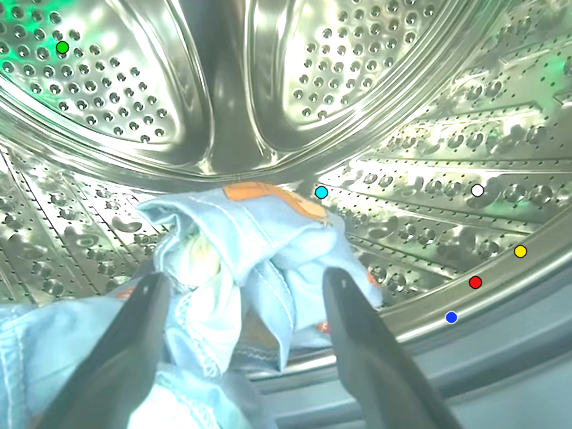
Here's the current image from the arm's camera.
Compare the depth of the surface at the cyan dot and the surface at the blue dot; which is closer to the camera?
the surface at the blue dot
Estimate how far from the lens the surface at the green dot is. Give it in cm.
about 33.8 centimeters
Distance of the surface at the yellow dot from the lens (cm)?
about 16.2 centimeters
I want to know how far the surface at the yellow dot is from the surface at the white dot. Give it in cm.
about 16.8 centimeters
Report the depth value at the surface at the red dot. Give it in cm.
about 16.8 centimeters
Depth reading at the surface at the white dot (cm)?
about 31.8 centimeters
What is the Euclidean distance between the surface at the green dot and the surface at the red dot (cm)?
about 36.5 centimeters
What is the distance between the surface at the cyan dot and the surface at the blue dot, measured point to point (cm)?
about 25.2 centimeters
